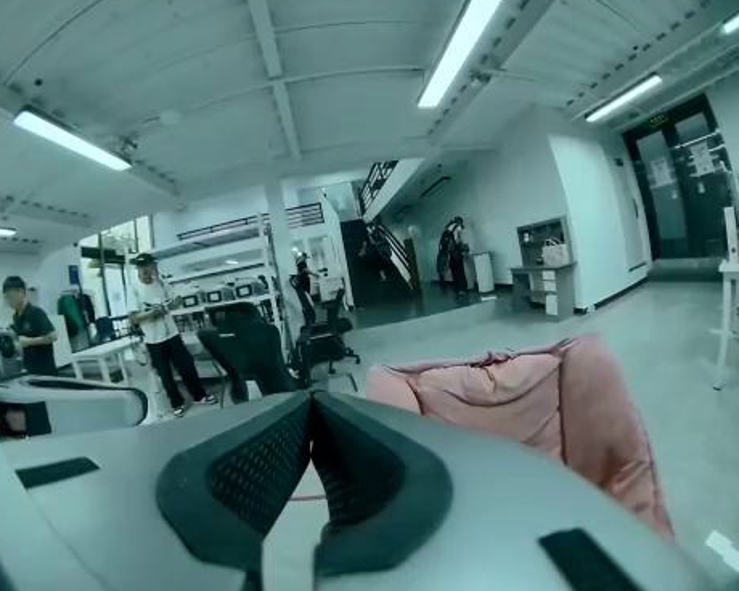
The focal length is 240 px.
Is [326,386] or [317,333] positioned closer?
[317,333]

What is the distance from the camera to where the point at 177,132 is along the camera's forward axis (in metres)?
1.59

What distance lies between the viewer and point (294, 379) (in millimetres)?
1491

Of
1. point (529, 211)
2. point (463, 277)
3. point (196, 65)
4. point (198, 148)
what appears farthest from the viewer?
point (463, 277)

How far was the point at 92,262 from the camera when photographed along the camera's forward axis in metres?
2.98

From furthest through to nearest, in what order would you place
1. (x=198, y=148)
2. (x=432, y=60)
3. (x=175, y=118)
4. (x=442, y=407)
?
1. (x=198, y=148)
2. (x=432, y=60)
3. (x=175, y=118)
4. (x=442, y=407)

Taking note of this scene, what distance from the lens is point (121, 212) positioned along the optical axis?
90.29 inches

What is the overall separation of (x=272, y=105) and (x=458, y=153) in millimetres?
3247

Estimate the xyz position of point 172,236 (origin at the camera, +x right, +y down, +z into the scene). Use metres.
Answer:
(-3.449, -1.011, 3.304)

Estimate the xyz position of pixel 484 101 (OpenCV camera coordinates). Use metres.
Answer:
(1.522, -2.272, 2.404)

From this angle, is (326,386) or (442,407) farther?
(326,386)

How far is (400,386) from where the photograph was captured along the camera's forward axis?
60.9 centimetres

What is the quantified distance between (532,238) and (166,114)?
15.088 feet

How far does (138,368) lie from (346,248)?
4.00m

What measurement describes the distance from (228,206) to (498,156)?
179.23 inches

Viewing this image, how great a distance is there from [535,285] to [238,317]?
386.5 centimetres

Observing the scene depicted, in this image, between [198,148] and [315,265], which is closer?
[198,148]

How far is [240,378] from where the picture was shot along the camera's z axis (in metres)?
1.31

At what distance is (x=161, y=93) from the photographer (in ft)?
3.56

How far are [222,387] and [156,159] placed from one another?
2707 mm

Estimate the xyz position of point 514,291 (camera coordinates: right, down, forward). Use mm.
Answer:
(2270, -32, 3666)

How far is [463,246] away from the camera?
4.50m

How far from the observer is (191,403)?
76.88 inches
